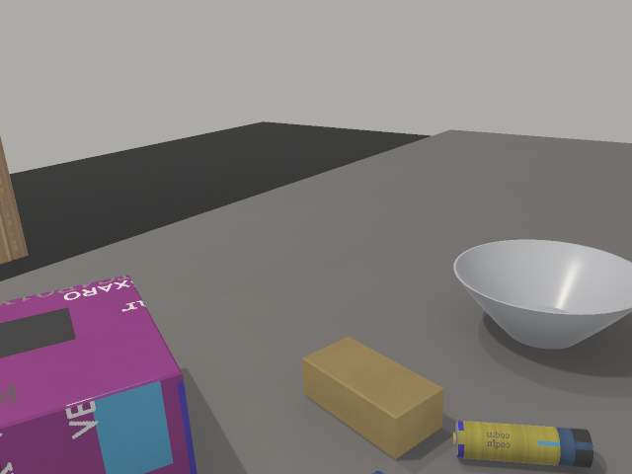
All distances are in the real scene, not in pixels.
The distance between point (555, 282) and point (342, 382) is 16.7 cm.
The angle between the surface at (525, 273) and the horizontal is 50 deg.
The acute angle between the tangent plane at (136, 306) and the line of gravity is 89 deg.
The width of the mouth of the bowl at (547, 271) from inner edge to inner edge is 9.7 cm.
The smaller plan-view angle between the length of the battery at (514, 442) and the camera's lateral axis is 9 deg.
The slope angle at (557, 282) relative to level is 49 deg.
